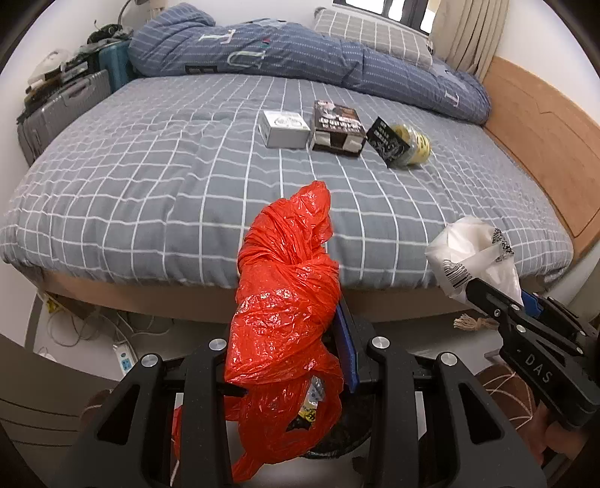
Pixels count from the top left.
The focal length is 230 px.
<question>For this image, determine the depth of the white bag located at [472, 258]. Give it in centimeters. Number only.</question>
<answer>13.3</answer>
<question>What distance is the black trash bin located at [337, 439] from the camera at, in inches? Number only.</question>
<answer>13.5</answer>
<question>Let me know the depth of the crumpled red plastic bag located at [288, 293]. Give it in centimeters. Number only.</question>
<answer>8.7</answer>
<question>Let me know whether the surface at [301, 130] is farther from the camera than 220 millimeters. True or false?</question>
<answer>True.</answer>
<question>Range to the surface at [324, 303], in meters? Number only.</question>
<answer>0.091</answer>
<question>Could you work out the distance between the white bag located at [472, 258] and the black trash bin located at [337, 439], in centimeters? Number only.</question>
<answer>44.1</answer>
